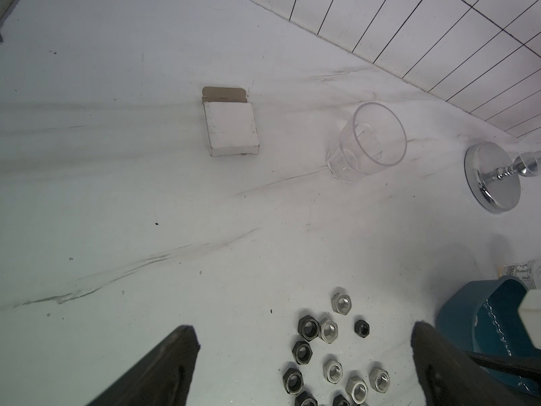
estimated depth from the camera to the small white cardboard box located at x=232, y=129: 0.296 m
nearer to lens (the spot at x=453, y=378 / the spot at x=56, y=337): the spot at x=453, y=378
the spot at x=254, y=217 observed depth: 0.297 m
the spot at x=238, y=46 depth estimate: 0.349 m
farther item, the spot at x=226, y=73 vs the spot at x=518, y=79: the spot at x=518, y=79
